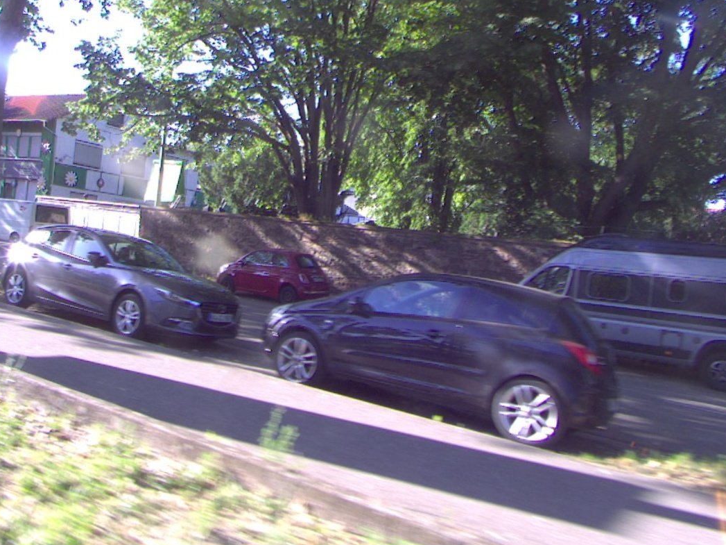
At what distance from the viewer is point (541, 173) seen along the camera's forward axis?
19.6 meters

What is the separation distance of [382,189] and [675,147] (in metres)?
21.7

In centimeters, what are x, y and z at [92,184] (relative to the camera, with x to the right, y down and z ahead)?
(-1742, -547, 4239)

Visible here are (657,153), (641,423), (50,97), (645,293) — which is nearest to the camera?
(641,423)

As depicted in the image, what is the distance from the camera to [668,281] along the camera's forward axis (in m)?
14.3

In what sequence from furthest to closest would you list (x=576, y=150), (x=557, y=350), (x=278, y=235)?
(x=278, y=235)
(x=576, y=150)
(x=557, y=350)

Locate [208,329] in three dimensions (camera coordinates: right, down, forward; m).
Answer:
(-2.13, 0.75, 9.22)

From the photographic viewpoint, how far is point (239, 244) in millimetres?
23185

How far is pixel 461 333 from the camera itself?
22.2ft

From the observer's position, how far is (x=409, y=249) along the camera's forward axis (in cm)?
2007

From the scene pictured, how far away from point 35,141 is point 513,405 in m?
41.2

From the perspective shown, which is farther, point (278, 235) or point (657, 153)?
point (278, 235)

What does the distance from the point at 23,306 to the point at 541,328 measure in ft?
26.2

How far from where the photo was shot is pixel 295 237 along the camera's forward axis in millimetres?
22014

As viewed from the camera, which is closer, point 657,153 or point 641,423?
point 641,423

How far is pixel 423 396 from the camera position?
7.01 meters

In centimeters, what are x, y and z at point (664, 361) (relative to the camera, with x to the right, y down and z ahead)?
(597, 170, 1440)

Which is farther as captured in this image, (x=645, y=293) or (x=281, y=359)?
(x=645, y=293)

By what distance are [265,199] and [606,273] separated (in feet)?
45.6

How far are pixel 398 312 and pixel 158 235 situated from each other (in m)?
19.5

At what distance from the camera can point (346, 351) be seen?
721cm

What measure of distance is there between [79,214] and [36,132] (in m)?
13.4

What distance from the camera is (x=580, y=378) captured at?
625 cm
